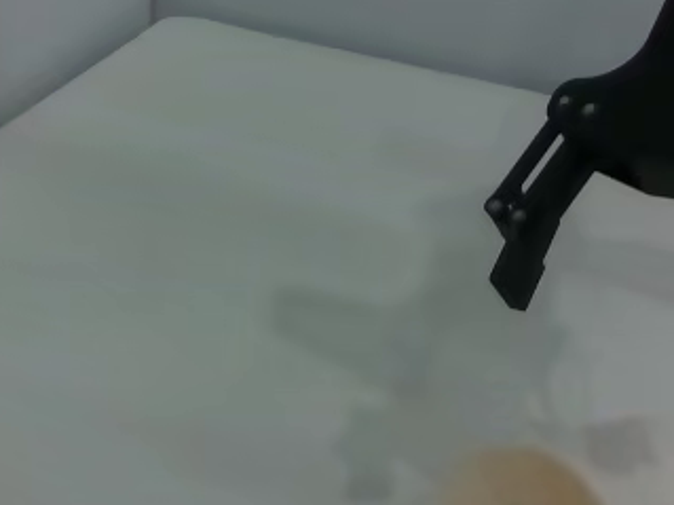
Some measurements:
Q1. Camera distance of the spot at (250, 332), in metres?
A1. 0.584 metres

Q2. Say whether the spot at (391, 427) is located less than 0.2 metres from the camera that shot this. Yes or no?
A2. no

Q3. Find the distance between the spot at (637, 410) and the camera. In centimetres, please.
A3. 58.0 centimetres

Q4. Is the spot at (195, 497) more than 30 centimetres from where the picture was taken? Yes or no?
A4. yes

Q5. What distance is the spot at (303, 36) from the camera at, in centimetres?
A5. 92.5 centimetres

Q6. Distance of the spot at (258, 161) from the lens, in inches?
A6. 29.5 inches

